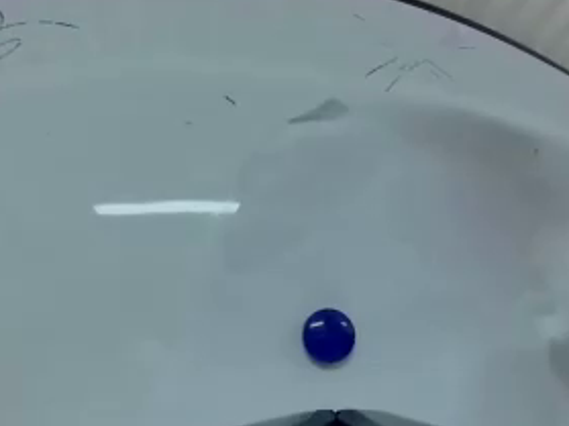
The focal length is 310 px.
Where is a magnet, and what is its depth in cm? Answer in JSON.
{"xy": [329, 335], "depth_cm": 16.0}
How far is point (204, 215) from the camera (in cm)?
17.2
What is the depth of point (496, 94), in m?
0.317
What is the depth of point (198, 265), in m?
0.161
